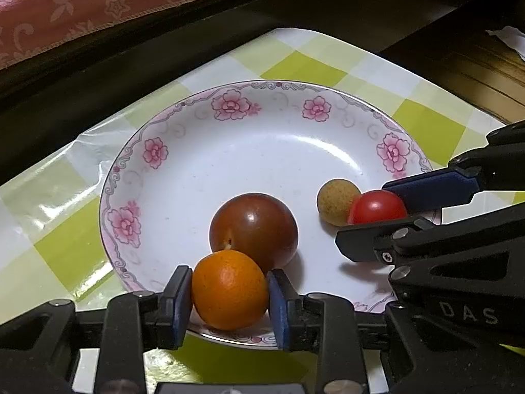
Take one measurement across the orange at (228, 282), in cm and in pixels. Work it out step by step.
True span: about 3.1 cm
Edges: (223, 250), (236, 330)
Apparent span = sqrt((236 - 223)^2 + (330 - 250)^2) = 81 px
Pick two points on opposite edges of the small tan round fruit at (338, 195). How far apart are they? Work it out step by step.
True span: about 2.5 cm
Edges: (326, 223), (346, 179)
Apparent span = sqrt((346 - 326)^2 + (223 - 179)^2) = 48 px
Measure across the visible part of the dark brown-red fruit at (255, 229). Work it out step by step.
True span: about 4.1 cm
Edges: (215, 212), (297, 247)
Apparent span = sqrt((297 - 215)^2 + (247 - 212)^2) = 89 px
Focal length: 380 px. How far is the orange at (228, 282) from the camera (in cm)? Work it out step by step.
Distance from the camera = focal length * true span / apparent span = 380 * 3.1 / 81 = 14.5 cm
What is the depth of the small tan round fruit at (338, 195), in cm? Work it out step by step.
Distance from the camera = focal length * true span / apparent span = 380 * 2.5 / 48 = 19.8 cm
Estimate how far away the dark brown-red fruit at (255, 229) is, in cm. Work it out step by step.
Distance from the camera = focal length * true span / apparent span = 380 * 4.1 / 89 = 17.5 cm
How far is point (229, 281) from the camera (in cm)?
13.5
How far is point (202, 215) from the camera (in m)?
0.217
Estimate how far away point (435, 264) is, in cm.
10.0
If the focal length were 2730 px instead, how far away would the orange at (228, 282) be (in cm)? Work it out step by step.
Distance from the camera = focal length * true span / apparent span = 2730 * 3.1 / 81 = 104.5 cm
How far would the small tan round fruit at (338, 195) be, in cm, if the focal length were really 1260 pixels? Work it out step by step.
Distance from the camera = focal length * true span / apparent span = 1260 * 2.5 / 48 = 65.6 cm
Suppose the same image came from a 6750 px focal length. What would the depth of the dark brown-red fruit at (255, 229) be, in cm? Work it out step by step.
Distance from the camera = focal length * true span / apparent span = 6750 * 4.1 / 89 = 311.0 cm
